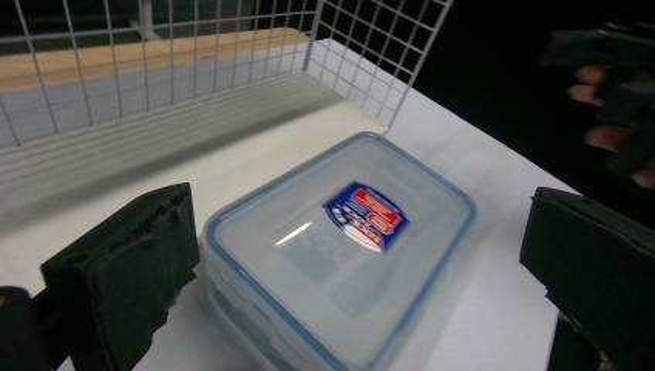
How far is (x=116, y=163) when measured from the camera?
0.889 feet

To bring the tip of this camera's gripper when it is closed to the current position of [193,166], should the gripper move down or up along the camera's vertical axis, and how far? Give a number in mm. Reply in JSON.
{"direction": "up", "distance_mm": 25}

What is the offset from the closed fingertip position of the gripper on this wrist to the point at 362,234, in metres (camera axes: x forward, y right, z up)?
(0.103, 0.013, -0.024)

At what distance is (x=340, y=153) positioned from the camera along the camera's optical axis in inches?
10.73

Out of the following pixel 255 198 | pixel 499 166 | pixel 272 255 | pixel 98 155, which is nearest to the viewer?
pixel 272 255

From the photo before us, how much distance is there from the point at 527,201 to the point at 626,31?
22.2 cm

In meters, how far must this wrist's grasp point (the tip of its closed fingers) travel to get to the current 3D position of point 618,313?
0.070

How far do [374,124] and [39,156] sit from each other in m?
0.335

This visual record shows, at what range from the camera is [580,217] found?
0.236 feet

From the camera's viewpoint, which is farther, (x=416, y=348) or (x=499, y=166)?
(x=499, y=166)

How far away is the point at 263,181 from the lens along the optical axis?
0.303 m

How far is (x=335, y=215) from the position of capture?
0.221m

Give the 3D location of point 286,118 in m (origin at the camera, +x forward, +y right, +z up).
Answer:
(0.384, -0.047, 0.077)

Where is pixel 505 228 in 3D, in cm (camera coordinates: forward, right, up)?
(37.7, 20.1, -4.8)

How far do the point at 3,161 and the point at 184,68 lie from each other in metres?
0.214

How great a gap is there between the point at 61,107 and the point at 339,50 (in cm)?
44.4

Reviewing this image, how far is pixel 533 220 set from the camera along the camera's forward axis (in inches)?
3.31

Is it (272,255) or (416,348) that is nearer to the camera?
(272,255)

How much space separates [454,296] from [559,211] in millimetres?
237

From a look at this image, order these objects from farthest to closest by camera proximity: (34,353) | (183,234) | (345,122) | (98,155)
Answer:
(345,122) → (98,155) → (183,234) → (34,353)

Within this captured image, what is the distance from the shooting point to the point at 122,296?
2.38 inches

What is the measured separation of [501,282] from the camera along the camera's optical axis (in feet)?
1.034

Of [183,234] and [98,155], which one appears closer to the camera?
[183,234]

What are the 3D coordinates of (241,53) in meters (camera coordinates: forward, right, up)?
(0.486, -0.125, 0.193)

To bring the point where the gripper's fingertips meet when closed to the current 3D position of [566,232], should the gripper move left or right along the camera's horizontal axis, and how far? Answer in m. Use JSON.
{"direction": "right", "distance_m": 0.044}

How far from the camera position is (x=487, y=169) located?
1.502 feet

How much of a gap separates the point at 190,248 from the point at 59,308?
0.107ft
